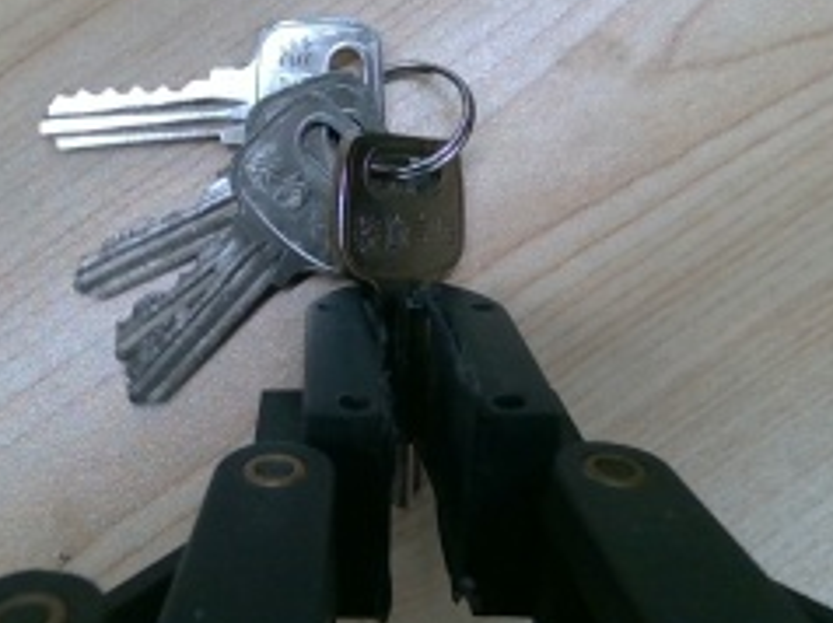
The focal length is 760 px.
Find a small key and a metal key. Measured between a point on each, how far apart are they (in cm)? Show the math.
Small key: at (159, 246), depth ≈ 11.5 cm
Metal key: at (309, 47), depth ≈ 11.4 cm
Gap across the image ≈ 3.8 cm
Depth gap = 11.5 − 11.4 = 0.1 cm
Total distance = √(gap across the image² + depth gap²) = √(3.8² + 0.1²) = 3.8 cm
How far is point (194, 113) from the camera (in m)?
0.116
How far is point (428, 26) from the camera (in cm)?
11.5
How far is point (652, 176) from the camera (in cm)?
11.2
